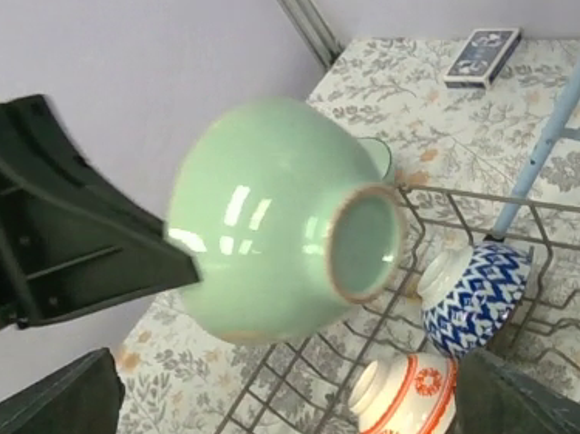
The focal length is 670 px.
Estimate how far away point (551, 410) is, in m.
0.100
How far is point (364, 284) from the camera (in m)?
0.286
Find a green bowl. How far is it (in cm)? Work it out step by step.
Pixel: (285, 221)
Edge pixels: (254, 101), (310, 332)
Span in pixels = √((310 - 254)² + (332 - 101)²) = 238 px
Real span ≈ 10.4 cm
Distance = focal length · real span / span in pixels = 670 · 10.4 / 238 = 29.3 cm
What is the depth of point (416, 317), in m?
0.672
